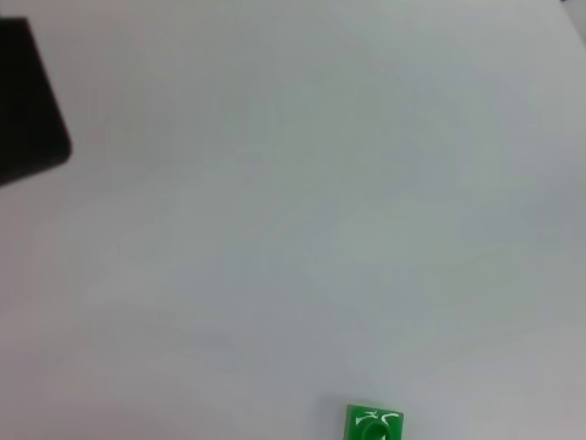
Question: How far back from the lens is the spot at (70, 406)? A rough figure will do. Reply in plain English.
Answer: Close to 22 cm.

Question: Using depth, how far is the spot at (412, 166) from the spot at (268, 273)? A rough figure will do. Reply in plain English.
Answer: I get 6 cm.

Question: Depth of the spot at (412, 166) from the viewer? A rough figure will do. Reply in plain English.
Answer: Roughly 24 cm.

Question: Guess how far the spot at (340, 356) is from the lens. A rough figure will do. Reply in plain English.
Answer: Close to 22 cm.

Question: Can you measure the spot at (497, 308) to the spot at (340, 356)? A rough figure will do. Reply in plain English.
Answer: It's about 5 cm.

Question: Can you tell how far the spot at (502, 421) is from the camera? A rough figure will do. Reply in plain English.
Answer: About 22 cm from the camera.

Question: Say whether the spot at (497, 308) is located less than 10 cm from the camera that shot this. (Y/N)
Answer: N

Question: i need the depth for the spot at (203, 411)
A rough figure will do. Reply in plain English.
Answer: Maybe 22 cm.

